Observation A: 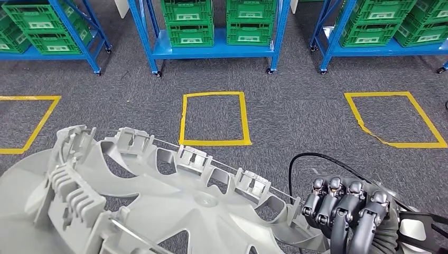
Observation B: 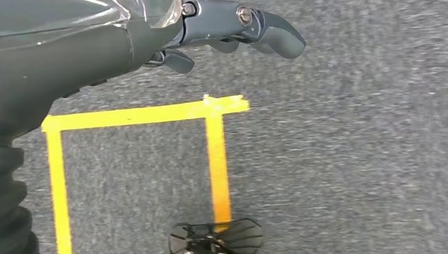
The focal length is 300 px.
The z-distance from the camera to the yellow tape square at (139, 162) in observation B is 22.9 in.
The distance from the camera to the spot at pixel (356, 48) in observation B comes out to 22.0 in.
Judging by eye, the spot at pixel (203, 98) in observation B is 22.6 in from the camera.
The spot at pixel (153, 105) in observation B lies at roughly 22.7 in from the camera.
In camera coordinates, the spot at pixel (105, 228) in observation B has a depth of 23.1 in.
